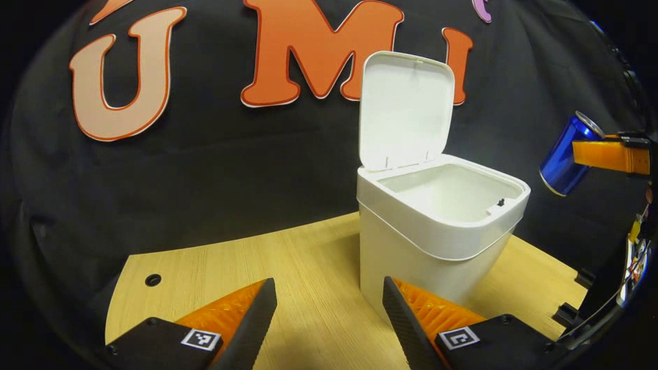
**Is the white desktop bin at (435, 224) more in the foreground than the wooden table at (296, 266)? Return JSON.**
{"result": true}

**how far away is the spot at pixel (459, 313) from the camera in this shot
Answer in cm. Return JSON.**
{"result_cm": 8}

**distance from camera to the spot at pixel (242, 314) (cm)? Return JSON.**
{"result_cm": 9}

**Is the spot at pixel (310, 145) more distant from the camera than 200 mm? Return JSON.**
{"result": true}

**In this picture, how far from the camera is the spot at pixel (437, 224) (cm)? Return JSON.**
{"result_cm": 17}

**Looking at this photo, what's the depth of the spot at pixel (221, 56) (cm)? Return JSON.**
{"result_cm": 31}

